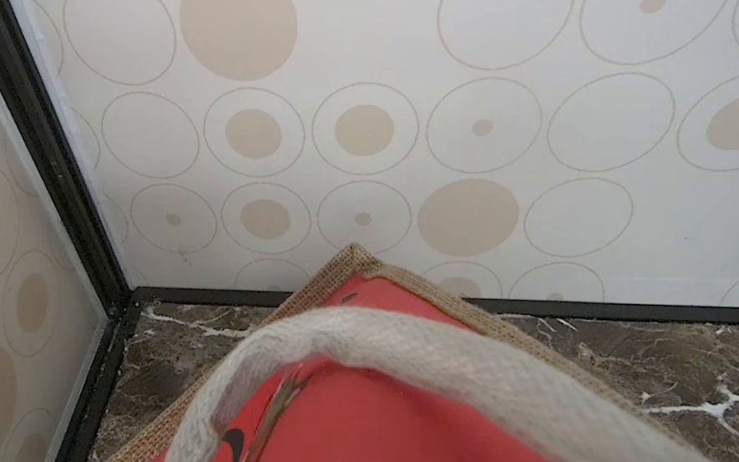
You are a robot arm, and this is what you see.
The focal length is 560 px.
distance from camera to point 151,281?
It's 70.4 centimetres away.
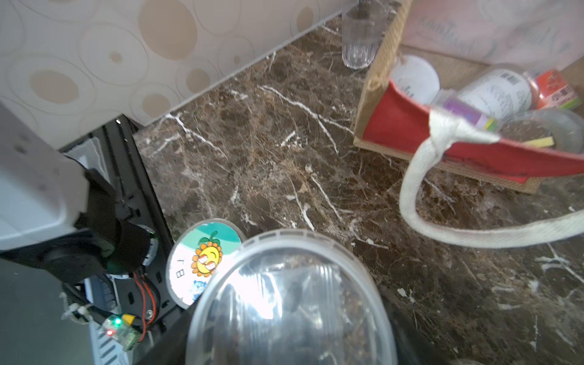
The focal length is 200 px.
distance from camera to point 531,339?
It's 21.7 centimetres away.
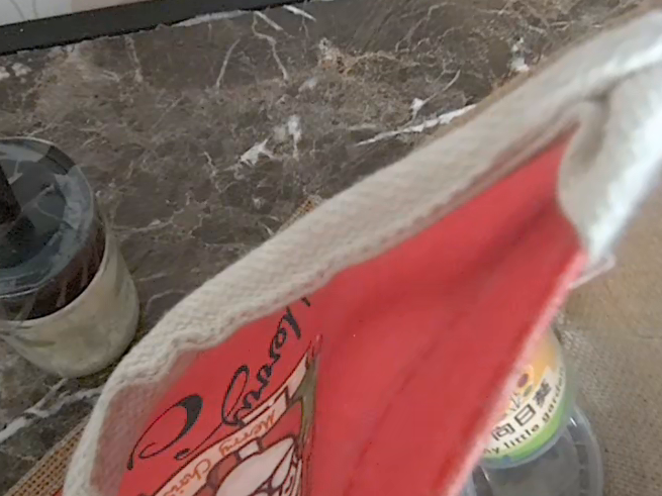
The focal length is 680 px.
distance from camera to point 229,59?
It's 41.6 centimetres away.
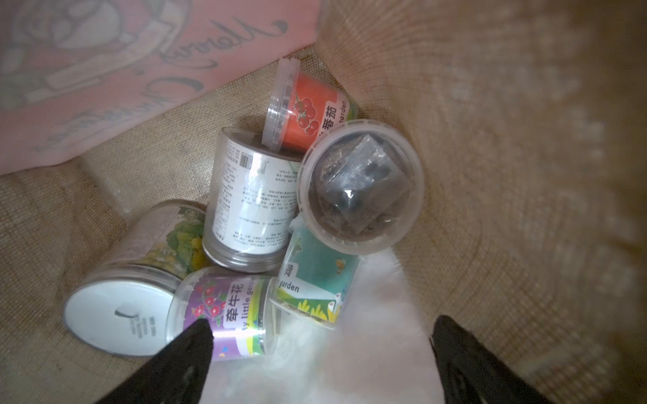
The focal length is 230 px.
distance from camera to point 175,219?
It's 18.5 centimetres away.
